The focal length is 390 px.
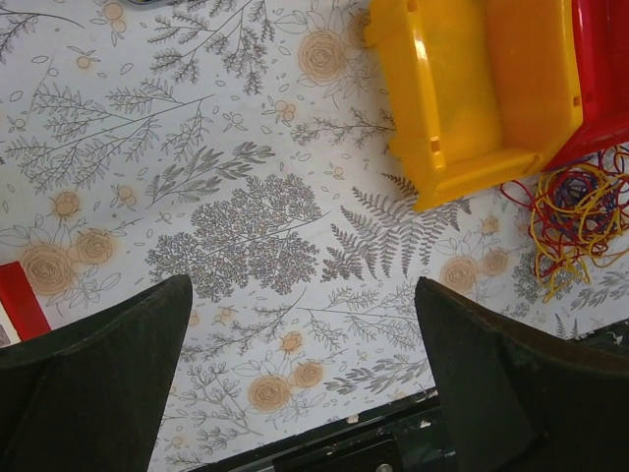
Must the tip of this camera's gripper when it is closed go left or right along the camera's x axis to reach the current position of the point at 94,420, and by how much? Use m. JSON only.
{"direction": "left", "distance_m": 0.045}

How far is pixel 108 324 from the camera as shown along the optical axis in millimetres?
93

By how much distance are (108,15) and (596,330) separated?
567 millimetres

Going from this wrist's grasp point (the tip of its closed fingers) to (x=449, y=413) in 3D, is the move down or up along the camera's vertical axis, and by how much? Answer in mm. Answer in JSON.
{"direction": "down", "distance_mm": 34}

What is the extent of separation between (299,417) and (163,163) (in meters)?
0.27

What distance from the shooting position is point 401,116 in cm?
29.6

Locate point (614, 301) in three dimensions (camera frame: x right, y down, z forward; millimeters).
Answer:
(340, 68, 420)

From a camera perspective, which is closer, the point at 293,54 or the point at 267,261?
the point at 293,54

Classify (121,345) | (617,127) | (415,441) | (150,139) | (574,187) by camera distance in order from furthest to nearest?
1. (415,441)
2. (574,187)
3. (617,127)
4. (150,139)
5. (121,345)

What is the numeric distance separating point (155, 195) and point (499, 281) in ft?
1.10

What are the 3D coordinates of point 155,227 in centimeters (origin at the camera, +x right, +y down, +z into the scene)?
(-12.3, -1.0, 31.4)

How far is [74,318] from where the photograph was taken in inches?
12.52

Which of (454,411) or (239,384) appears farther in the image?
(239,384)

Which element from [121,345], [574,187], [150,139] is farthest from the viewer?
[574,187]

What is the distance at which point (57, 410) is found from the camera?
0.231 ft

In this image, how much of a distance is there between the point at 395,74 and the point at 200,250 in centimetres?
20.8

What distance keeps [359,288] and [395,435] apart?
7.01 inches

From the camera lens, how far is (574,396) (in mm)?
62

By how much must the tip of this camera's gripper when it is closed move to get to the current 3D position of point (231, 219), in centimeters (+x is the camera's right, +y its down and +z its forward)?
(-6.2, -3.5, 17.5)

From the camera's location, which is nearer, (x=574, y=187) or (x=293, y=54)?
(x=293, y=54)

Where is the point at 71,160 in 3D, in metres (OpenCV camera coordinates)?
(-0.180, -0.060, 0.292)

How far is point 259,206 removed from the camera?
32.6 centimetres

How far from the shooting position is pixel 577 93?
271 millimetres

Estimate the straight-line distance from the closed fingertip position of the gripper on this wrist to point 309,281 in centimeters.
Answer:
20.1

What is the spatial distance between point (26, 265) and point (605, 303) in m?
0.57

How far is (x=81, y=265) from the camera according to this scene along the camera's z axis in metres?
0.31

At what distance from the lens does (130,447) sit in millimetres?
100
